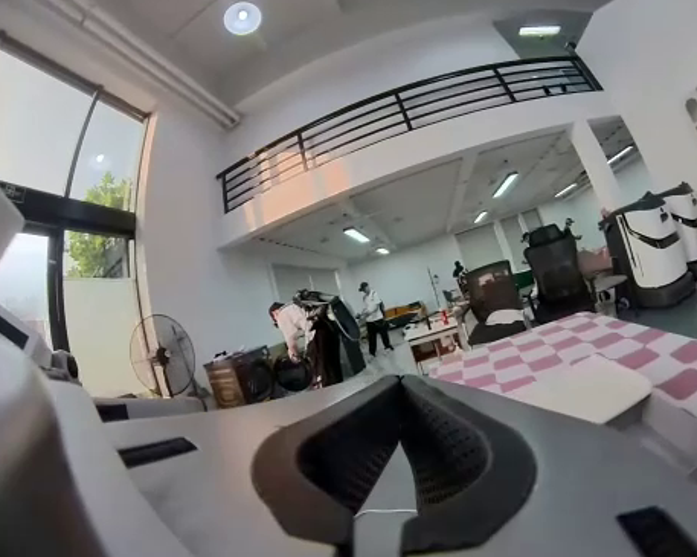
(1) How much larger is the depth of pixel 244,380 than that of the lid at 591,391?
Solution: Around 217 centimeters
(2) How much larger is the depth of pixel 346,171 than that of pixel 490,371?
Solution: Around 222 centimeters
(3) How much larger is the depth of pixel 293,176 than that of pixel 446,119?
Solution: Around 83 centimeters
